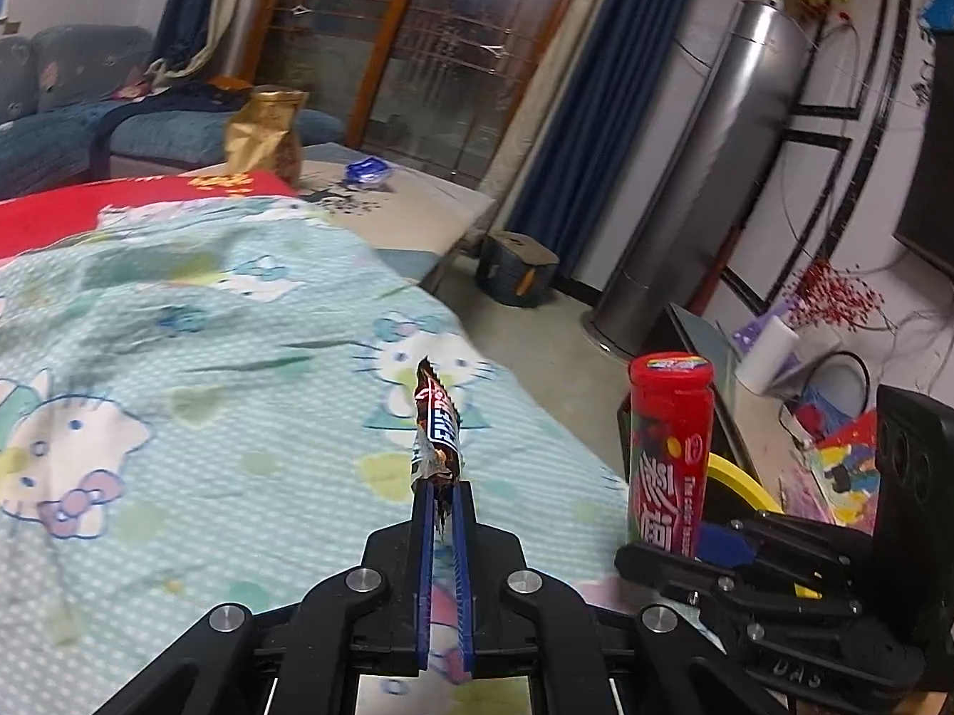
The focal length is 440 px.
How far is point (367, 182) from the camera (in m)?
1.088
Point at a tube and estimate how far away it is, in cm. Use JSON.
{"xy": [669, 450], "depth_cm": 14.5}
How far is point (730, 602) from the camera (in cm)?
11.4
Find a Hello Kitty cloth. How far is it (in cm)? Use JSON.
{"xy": [162, 382], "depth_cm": 19.4}
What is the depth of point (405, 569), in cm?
8.5
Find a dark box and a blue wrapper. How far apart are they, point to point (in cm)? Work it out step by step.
Dark box: at (518, 268), depth ≈ 171.8 cm
Blue wrapper: at (368, 170), depth ≈ 110.4 cm
Difference across the image ≈ 52.7 cm
Depth difference = 171.8 - 110.4 = 61.4 cm
Distance = √(difference across the image² + depth difference²) = √(52.7² + 61.4²) = 80.9 cm
